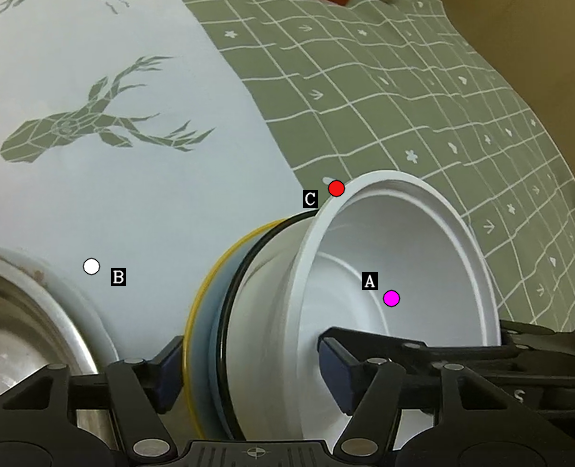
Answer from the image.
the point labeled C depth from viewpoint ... 0.28 meters
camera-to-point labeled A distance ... 0.18 meters
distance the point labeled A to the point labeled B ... 0.17 meters
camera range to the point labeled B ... 0.19 meters
